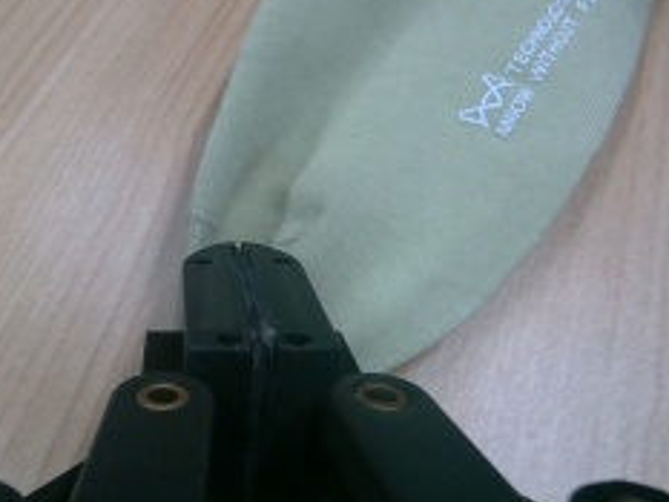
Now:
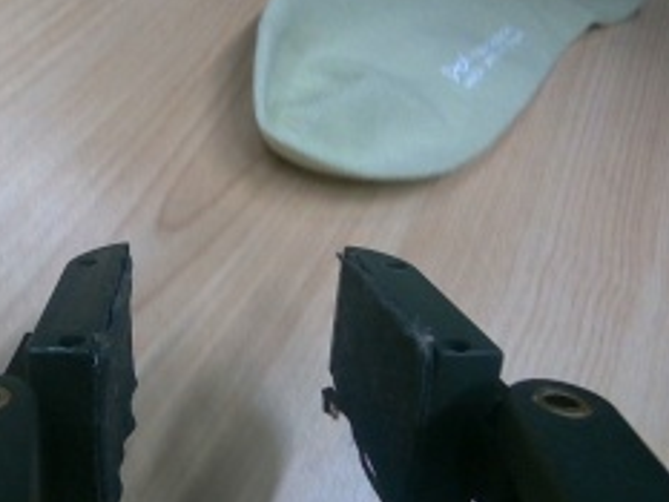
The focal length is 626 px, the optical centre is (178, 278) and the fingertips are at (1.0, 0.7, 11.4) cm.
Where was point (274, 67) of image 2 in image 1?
[221, 221]
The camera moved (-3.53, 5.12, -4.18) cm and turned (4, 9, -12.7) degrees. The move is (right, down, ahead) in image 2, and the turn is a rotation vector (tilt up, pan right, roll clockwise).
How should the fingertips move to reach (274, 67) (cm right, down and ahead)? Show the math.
In image 1: (221, 221)
Lens distortion: small
With the camera's turn undone = (221, 221) rotated by (-4, -9, 12.7) degrees = (130, 265)
Shift in y = 265 - 67 = 198 px
Pixels from centre = 265 - 278 = -13 px
Depth = (focal length · move down - pixels from centre · move ahead) / shift = (626 · 5.12 - (-13) · (-4.18)) / 198 = (3205.12 - 54.34) / 198 = 3150.78 / 198 = 15.9 cm
Right of the camera = (x - centre x) · depth / focal length = (274 - 178) · 15.9 / 626 = 2.4 cm
Down from the camera = (y - centre y) · depth / focal length = (67 - 278) · 15.9 / 626 = -5.4 cm
Offset = (right, down, depth) - fingertips = (2.4, -5.4, 15.9) - (1.0, 0.7, 11.4) = (1.4, -6.1, 4.5) cm
Is that point where the fingertips would close? no
